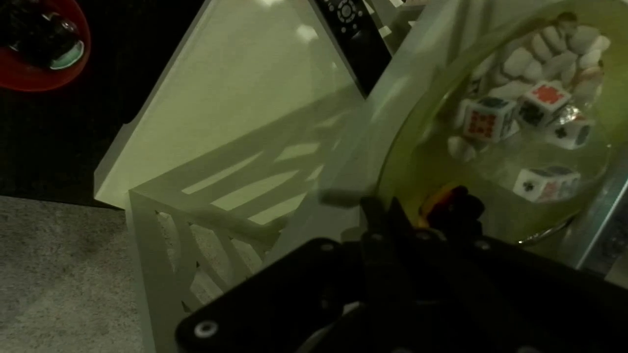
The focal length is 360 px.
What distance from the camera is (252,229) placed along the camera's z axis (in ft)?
1.728

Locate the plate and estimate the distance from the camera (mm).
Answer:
(417, 162), 166 mm

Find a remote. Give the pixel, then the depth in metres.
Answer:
(353,39), 0.456 metres

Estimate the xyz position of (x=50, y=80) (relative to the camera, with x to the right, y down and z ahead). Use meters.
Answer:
(-0.293, -0.109, 0.397)

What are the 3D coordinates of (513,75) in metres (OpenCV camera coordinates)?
(0.088, -0.046, 0.160)

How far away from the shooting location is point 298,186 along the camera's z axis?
0.534 meters

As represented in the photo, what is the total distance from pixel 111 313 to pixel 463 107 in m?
1.157

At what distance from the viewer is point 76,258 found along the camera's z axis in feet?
3.059

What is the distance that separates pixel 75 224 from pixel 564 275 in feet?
3.452

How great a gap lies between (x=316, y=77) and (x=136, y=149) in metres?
0.243

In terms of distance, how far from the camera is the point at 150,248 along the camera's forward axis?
13.09 inches

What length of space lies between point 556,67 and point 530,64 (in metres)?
0.016

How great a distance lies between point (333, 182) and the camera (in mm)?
168

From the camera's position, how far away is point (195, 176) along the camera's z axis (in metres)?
0.461

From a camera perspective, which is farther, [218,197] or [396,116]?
[218,197]

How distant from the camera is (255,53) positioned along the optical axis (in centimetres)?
43.7

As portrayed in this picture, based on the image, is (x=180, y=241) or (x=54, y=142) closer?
(x=180, y=241)

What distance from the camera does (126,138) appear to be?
1.394 feet

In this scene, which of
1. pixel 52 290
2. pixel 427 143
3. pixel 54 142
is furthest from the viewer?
pixel 52 290
